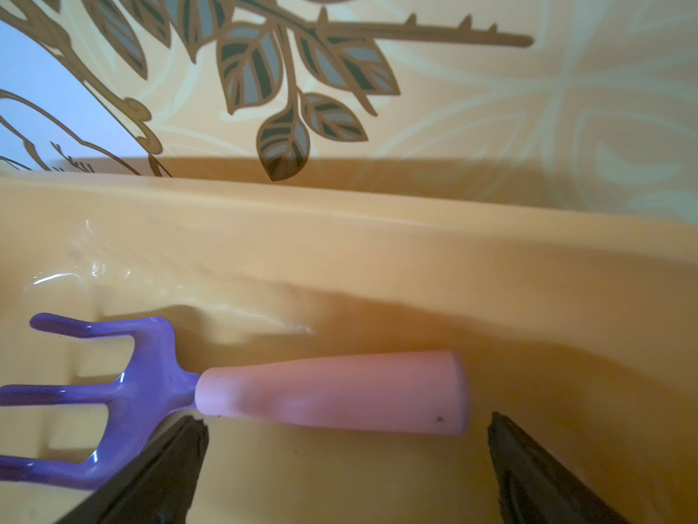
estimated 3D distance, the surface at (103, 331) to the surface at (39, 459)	0.060 m.
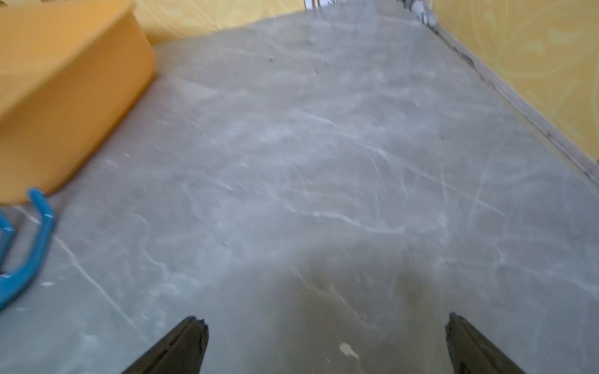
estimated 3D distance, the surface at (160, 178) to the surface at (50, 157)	0.084 m.
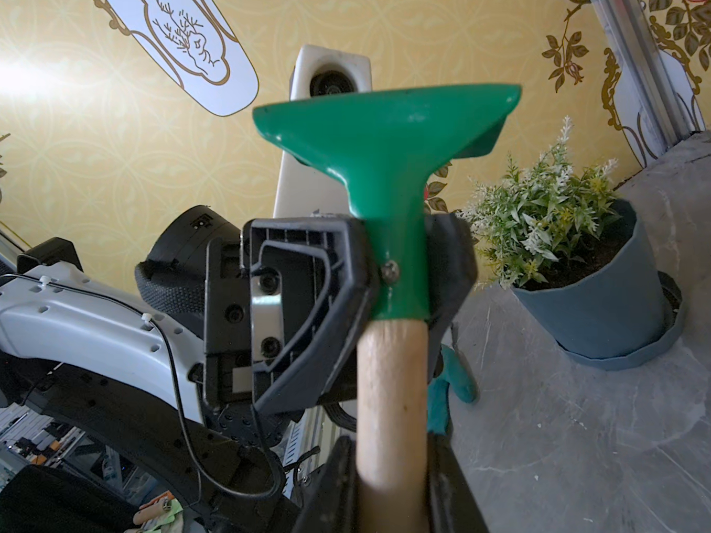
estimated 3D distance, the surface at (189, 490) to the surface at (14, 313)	0.209 m.
